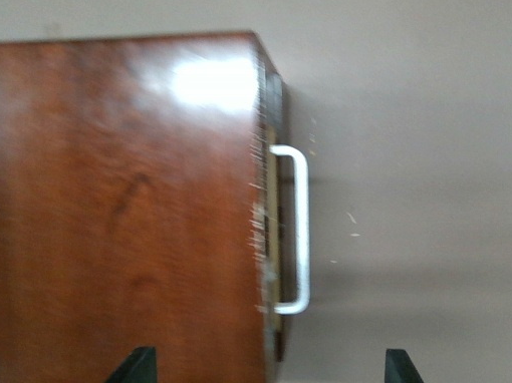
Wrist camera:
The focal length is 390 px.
how do i move the hand so it points straight at the box @ (121,216), left/right and up/down
Answer in centimeters. No need to be exact.
Answer:
left: 14, up: 4
Would the hand remain short of the box @ (121,216) following a 8 cm forward move along its axis?
Answer:
Yep
